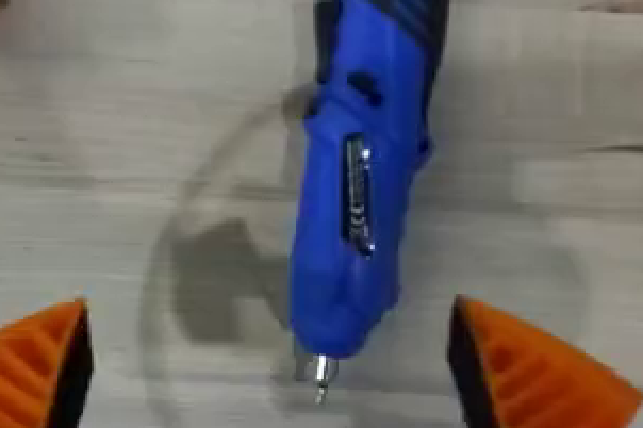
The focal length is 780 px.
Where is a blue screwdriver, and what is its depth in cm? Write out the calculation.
Location: (384, 13)
Endpoints: (308, 149), (426, 160)
Apparent span = sqrt((426 - 308)**2 + (160 - 149)**2) = 119 px
Actual span ~ 5.1 cm
Depth = focal length * actual span / apparent span = 780 * 5.1 / 119 = 33.4 cm
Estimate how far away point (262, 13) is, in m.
0.349
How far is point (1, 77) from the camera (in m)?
0.358
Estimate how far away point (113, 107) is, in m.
0.358
